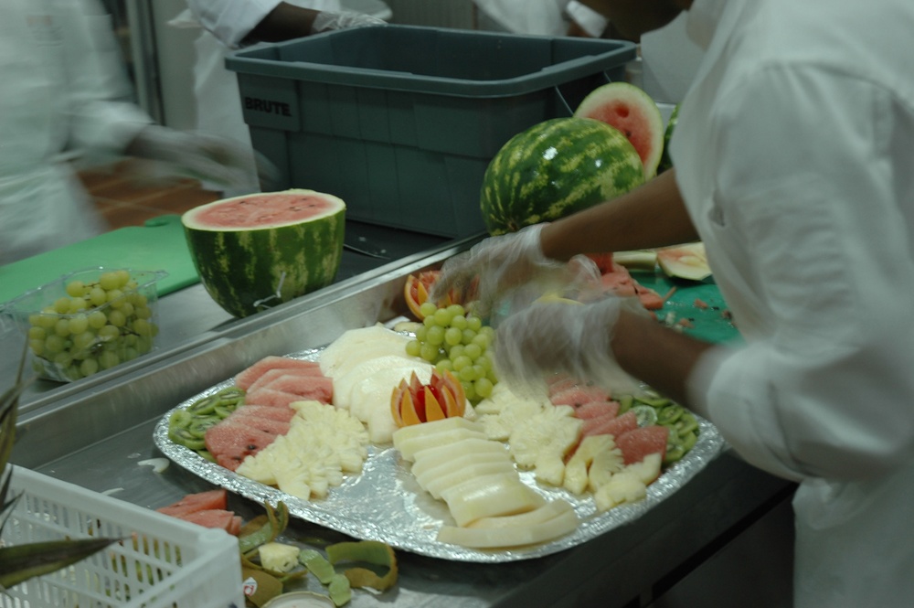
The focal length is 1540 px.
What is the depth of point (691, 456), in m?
1.694
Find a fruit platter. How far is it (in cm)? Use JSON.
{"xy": [437, 442], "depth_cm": 169.2}
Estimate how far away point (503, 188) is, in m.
2.083
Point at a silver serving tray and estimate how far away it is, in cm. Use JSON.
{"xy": [414, 509], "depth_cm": 162.4}
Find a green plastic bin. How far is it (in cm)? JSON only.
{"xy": [409, 112], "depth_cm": 221.4}
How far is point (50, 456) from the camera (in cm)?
172.8
